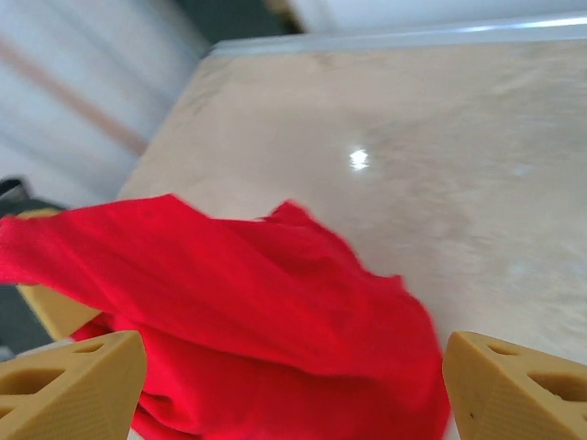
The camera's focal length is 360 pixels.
Input: If I'm looking through this camera, how far away is point (578, 258)?
(a) 28.2 centimetres
(b) 47.7 centimetres
Output: a
Input: If I'm looking through this camera, how far away is point (27, 377)?
(a) 10.1 centimetres
(b) 7.2 centimetres
Output: b
Input: If I'm looking through this camera, how far away is point (113, 387)?
(a) 25.3 centimetres
(b) 4.5 centimetres
(c) 14.2 centimetres
(d) 8.0 centimetres
Output: d
Input: If I'm looking through this camera, how far away is point (271, 423)?
(a) 11.8 centimetres
(b) 18.3 centimetres
(c) 7.6 centimetres
(d) 28.5 centimetres
Output: b
Input: If I'm looking through this camera, how far away is point (220, 215)?
(a) 35.4 centimetres
(b) 75.1 centimetres
(c) 51.5 centimetres
Output: c
Input: If I'm looking through this camera, how far away is point (187, 238)?
(a) 32.8 centimetres
(b) 61.5 centimetres
(c) 17.5 centimetres
Output: c
